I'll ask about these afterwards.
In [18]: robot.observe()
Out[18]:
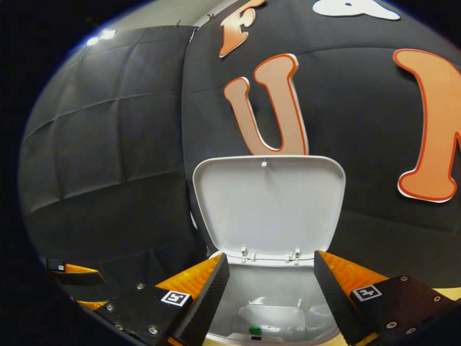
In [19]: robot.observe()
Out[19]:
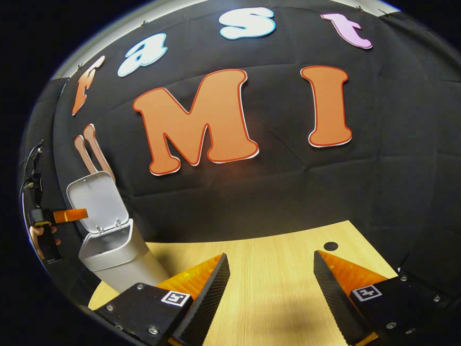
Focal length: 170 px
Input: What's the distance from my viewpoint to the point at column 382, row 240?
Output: about 20.2 inches
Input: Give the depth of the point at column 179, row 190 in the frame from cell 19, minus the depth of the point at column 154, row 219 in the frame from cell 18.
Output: -5.4 inches
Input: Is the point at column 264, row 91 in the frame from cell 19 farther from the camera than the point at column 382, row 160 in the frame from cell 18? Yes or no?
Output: yes
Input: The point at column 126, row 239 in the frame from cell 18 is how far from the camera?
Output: about 31.0 inches
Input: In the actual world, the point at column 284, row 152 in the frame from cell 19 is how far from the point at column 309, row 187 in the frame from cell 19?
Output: about 6.5 inches
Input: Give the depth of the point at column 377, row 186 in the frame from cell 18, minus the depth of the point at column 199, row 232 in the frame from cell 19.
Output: -16.2 inches
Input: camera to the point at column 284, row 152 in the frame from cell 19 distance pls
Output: about 19.2 inches
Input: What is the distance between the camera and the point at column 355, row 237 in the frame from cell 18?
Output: about 11.2 inches
